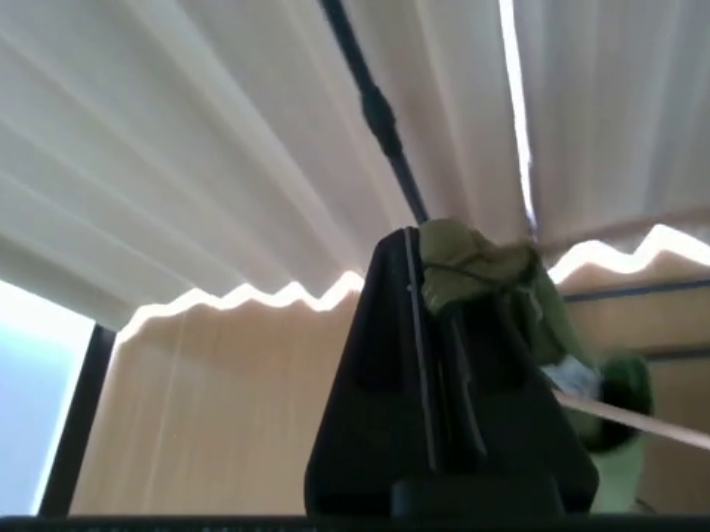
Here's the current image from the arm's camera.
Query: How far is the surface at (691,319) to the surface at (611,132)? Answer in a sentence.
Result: The surface at (691,319) and the surface at (611,132) sit about 20.9 in from each other.
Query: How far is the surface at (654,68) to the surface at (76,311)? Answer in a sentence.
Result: The surface at (654,68) and the surface at (76,311) sit about 59.5 in from each other.
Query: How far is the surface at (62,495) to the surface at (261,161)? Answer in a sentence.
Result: The surface at (62,495) and the surface at (261,161) sit about 40.7 in from each other.
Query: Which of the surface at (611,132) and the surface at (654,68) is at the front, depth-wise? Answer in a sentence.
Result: The nearer to the camera, of the surface at (611,132) and the surface at (654,68), is the surface at (654,68).
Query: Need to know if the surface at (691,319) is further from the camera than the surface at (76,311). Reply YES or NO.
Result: NO
